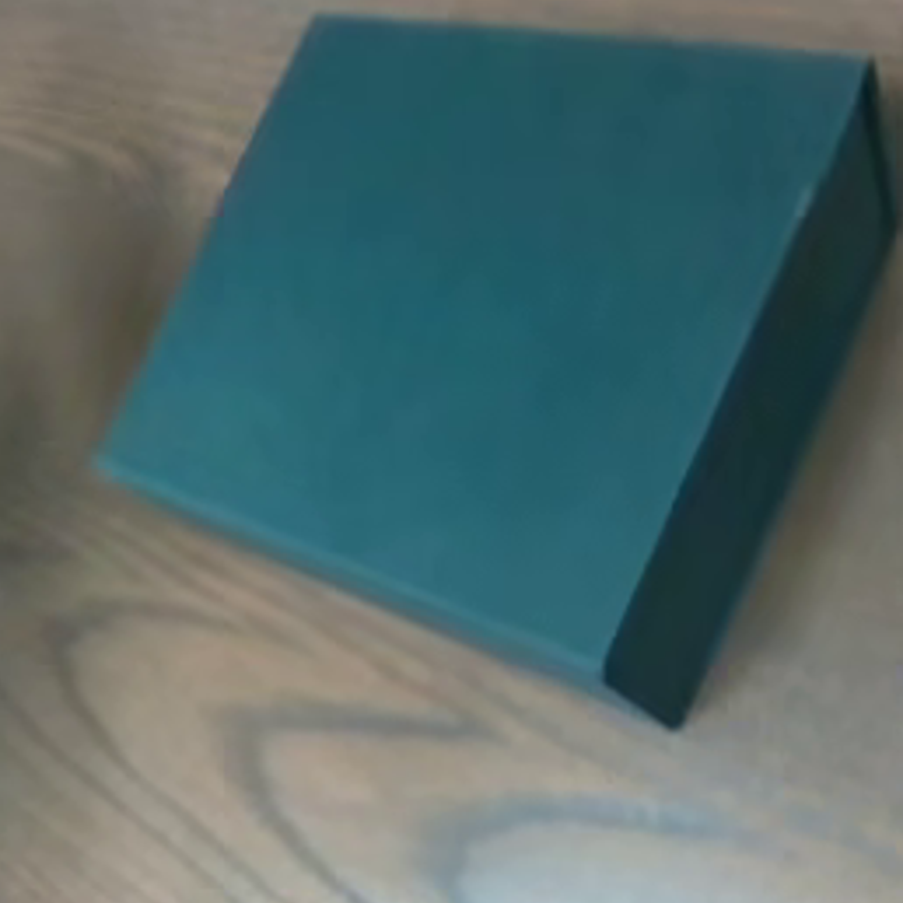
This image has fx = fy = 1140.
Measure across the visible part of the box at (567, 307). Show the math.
True size ≈ 21.0 cm
Opposite edges: (244, 162), (815, 419)
Size in the image = √((815 − 244)² + (419 − 162)²) = 626 px
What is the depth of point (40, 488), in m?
0.522
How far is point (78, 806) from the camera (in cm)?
46.3
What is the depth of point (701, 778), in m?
0.352
